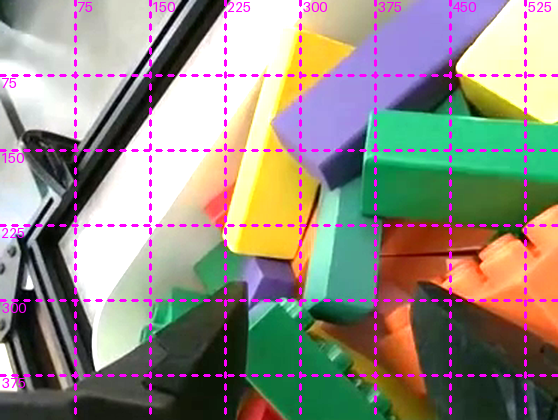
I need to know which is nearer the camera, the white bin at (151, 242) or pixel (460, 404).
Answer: Pixel (460, 404)
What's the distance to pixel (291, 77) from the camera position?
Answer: Around 14.7cm
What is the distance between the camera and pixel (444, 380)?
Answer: Around 8.6cm
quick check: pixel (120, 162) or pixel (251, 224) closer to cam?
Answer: Pixel (251, 224)
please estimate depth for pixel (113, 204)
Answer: Around 32.9cm
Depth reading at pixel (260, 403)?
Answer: Around 16.4cm
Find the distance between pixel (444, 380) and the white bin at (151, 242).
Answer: Around 12.6cm
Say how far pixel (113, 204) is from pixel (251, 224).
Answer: Around 20.0cm
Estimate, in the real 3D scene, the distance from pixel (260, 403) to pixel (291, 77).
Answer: Around 11.4cm
